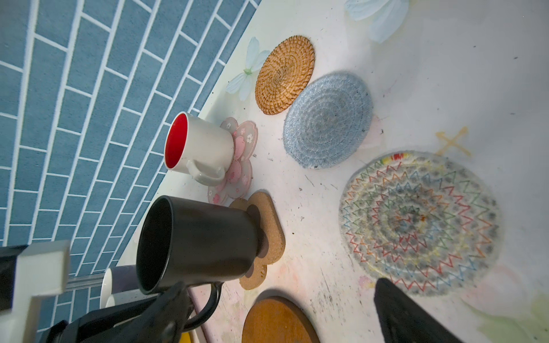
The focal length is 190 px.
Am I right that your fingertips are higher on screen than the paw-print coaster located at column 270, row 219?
No.

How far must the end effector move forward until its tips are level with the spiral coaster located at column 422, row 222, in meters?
Something like 0.054 m.

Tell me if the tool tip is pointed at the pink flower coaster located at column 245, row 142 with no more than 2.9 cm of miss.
no

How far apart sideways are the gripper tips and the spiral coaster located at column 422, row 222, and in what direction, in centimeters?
It's 10.8 cm right.

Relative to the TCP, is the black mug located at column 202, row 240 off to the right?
no

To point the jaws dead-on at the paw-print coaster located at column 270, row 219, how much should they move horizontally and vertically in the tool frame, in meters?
Go 0.010 m left and 0.066 m down.

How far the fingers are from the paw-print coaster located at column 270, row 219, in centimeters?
About 15.0 cm straight-line.

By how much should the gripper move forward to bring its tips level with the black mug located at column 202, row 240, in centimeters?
Roughly 7.0 cm.

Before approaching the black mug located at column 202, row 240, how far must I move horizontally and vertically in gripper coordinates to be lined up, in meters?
Go 0.070 m left and 0.038 m down.

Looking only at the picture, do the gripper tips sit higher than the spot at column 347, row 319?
Yes.

